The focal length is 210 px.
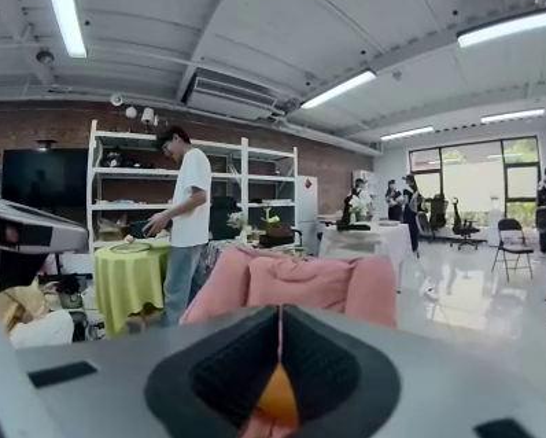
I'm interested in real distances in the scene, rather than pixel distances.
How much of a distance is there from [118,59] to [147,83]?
0.596 metres

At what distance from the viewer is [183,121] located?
2.862 m

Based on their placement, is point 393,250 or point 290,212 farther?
point 290,212

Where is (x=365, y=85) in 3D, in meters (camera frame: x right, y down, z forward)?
(1.460, -2.082, 2.705)

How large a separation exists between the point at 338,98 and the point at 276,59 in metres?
1.497

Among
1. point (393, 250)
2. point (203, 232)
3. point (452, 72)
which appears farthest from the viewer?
point (452, 72)

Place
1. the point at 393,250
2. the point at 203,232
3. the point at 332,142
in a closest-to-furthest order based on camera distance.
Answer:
the point at 203,232, the point at 393,250, the point at 332,142

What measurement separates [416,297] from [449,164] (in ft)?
12.855

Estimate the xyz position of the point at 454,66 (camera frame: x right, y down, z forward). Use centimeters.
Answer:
(248.6, -202.8, 180.6)

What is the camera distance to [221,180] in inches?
122.95

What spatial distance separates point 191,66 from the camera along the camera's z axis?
194.9 centimetres

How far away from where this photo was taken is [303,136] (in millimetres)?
4133

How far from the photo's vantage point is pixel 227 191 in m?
3.231

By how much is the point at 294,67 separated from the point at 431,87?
229.5 cm

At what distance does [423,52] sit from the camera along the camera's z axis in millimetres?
1516

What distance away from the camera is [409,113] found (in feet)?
10.906

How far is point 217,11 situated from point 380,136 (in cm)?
435.7

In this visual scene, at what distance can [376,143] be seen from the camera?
16.204 ft

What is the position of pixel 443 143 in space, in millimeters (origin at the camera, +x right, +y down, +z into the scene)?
(4076, -1728, 3867)

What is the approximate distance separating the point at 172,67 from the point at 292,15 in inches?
64.89

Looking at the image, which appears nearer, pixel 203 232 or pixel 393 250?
pixel 203 232

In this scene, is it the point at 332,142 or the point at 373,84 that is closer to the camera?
the point at 373,84

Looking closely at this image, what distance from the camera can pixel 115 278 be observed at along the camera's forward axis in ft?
3.585
